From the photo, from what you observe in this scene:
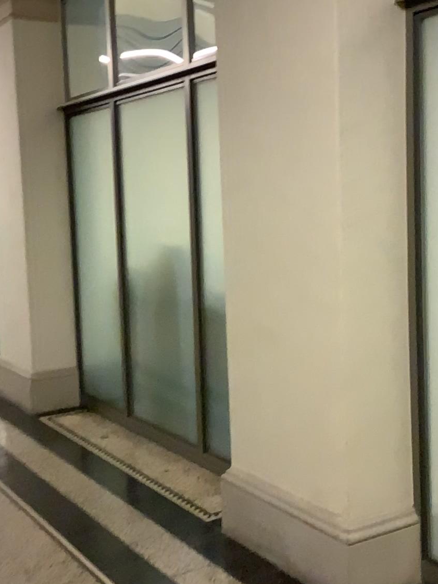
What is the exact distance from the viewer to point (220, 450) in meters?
4.58

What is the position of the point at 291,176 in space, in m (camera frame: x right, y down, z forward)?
(0.27, -0.44, 3.14)

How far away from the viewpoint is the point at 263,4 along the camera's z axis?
3.21 m

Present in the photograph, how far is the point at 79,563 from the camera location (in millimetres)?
3489

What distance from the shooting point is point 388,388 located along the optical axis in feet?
10.1

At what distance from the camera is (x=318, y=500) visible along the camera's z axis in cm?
320

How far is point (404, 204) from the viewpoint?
309cm

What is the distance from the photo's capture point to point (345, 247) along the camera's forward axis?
117 inches

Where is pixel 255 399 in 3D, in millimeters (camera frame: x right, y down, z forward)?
(155, 449, 3488)

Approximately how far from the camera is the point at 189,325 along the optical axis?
4.66 m

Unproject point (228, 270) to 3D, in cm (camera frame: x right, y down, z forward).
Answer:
(4, -9, 359)

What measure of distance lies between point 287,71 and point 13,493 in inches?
103

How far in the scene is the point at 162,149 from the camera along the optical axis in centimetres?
482
